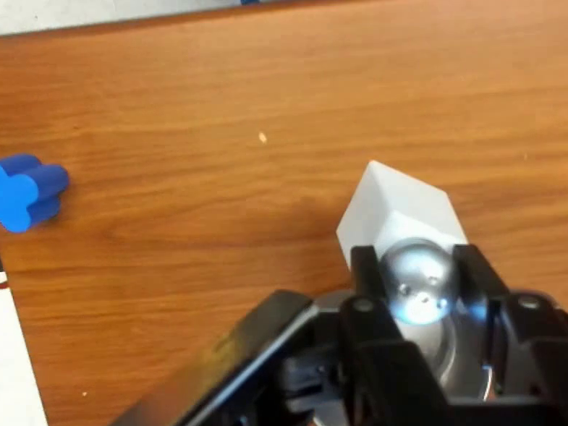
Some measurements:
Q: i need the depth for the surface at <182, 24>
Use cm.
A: 33.1 cm
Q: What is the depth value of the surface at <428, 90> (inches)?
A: 12.8 in
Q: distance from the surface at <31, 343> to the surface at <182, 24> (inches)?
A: 9.7 in
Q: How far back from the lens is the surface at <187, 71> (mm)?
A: 337 mm
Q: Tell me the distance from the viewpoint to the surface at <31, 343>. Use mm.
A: 392 mm
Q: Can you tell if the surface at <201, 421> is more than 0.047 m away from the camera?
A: yes
